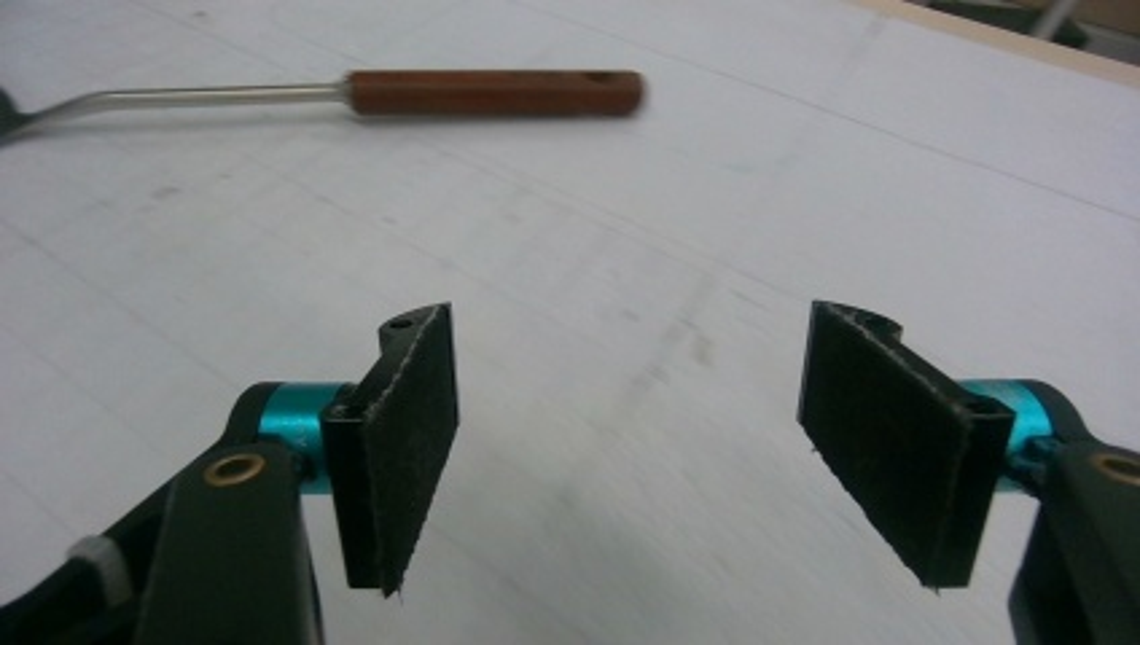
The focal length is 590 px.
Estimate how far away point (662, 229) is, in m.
0.216
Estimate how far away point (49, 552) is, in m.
0.134
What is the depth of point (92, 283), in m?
0.185
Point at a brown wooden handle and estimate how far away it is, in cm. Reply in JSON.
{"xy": [504, 92], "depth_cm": 24.7}
